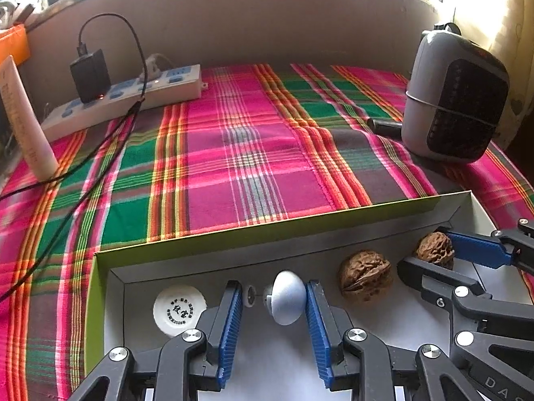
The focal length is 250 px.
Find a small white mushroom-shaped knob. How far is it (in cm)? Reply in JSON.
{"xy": [286, 302], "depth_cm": 10.6}
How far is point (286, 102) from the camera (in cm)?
26.4
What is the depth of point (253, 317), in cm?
12.1
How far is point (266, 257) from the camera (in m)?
0.133
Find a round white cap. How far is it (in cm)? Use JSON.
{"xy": [179, 309], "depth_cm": 10.3}
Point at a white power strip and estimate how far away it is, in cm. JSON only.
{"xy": [128, 91], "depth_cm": 24.3}
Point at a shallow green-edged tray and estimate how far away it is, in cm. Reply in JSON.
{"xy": [273, 228], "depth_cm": 11.7}
